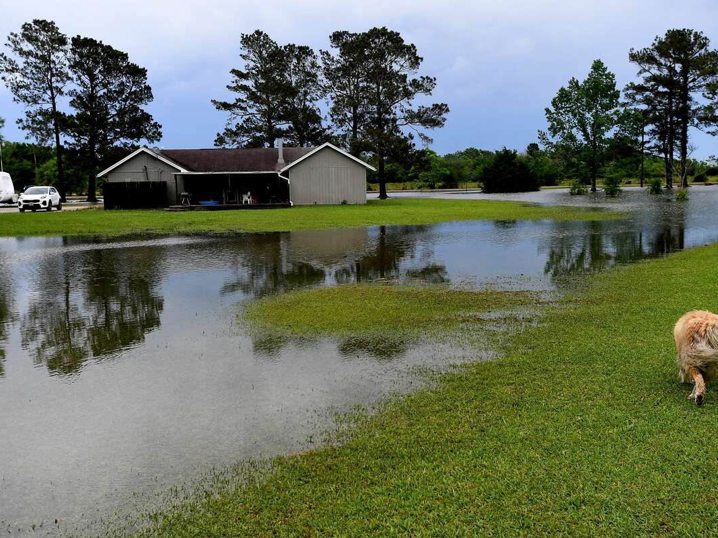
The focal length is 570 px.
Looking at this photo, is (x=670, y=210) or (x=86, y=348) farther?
(x=670, y=210)

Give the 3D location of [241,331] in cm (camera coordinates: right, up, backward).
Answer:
(-189, -101, -927)

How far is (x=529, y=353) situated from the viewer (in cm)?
756

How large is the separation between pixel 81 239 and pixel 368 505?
22.8m

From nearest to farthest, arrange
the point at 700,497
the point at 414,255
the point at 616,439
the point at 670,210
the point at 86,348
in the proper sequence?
the point at 700,497, the point at 616,439, the point at 86,348, the point at 414,255, the point at 670,210

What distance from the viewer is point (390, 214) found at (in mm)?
34587

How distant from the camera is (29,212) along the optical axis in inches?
1551

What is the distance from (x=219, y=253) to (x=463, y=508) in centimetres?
1580

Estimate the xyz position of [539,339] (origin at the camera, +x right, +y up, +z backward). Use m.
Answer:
(2.58, -1.02, -8.17)

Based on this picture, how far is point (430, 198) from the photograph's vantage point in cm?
5503

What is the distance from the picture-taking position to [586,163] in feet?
240

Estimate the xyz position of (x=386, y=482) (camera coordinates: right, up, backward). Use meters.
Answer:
(0.22, -1.67, -4.49)

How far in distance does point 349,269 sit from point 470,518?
11485mm

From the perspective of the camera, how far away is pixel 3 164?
79.6 m

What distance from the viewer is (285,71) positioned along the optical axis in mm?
63411

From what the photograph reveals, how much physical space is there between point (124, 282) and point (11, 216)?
2745cm

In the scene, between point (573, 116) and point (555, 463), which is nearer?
point (555, 463)

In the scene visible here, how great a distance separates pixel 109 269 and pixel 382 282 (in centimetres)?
784

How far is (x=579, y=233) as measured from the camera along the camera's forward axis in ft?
75.3

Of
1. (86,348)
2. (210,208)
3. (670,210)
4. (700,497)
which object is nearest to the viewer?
(700,497)

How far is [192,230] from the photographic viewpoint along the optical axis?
2683 cm

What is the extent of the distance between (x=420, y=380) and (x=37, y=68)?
191 ft
